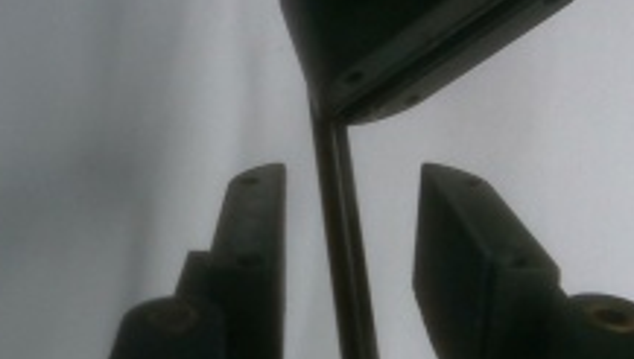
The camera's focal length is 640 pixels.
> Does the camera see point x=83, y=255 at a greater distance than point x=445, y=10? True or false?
True.
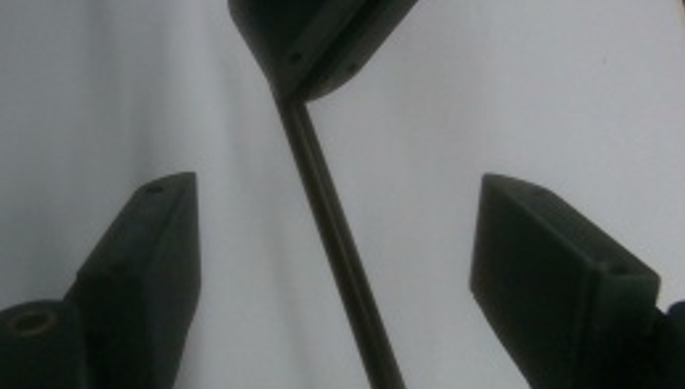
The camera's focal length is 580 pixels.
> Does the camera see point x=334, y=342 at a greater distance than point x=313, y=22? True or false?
True.
